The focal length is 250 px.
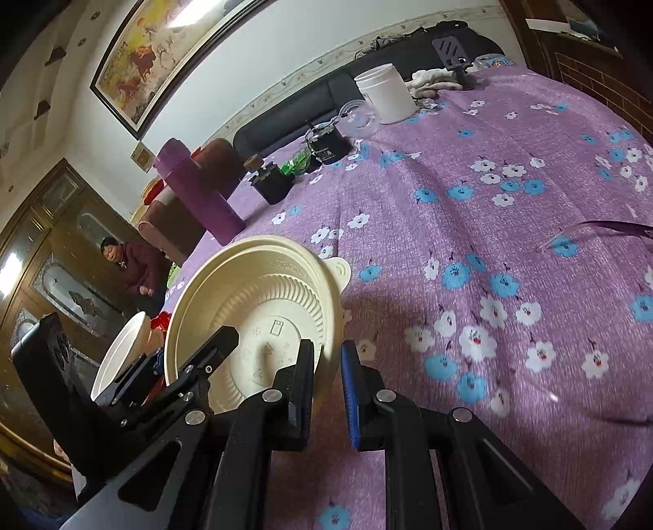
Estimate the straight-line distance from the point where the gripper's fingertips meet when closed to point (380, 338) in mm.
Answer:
63

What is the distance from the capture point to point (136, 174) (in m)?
2.048

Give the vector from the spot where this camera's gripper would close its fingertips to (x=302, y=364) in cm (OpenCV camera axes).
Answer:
(-1.0, -0.2, -2.9)

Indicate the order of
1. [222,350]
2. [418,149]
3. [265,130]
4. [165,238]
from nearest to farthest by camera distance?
[222,350] → [418,149] → [165,238] → [265,130]

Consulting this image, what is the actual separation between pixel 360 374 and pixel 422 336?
0.086 metres

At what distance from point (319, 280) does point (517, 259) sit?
0.146m

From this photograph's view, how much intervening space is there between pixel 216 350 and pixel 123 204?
364.3 centimetres

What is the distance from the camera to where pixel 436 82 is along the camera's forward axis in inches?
13.96

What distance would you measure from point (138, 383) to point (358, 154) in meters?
0.426

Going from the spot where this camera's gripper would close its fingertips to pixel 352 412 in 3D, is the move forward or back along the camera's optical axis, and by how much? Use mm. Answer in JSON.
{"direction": "back", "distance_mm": 55}

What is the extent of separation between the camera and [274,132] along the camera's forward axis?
1.398m

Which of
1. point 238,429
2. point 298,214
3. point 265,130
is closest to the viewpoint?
point 238,429

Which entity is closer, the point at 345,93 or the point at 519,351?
the point at 519,351

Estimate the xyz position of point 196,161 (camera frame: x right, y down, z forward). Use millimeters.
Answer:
(-880, -838, 1449)

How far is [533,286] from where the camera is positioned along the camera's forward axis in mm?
126

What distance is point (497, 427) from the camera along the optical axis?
0.095m

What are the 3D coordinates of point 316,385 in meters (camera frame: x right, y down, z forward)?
(-0.003, 0.049, 0.112)

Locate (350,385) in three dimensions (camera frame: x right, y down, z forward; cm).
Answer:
(1.0, 3.8, 8.5)

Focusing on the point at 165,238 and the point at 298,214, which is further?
the point at 165,238

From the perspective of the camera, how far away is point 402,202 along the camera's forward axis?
0.236m

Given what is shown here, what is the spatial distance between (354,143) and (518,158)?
0.273 meters

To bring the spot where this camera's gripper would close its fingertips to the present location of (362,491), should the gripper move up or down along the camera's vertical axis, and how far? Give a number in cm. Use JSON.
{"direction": "down", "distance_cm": 9.3}

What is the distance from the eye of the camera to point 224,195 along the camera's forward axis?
5.278 ft

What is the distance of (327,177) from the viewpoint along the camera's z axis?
38.3 cm

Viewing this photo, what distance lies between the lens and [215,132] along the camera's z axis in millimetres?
1661

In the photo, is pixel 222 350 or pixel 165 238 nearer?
pixel 222 350

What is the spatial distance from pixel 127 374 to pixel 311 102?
61.66 inches
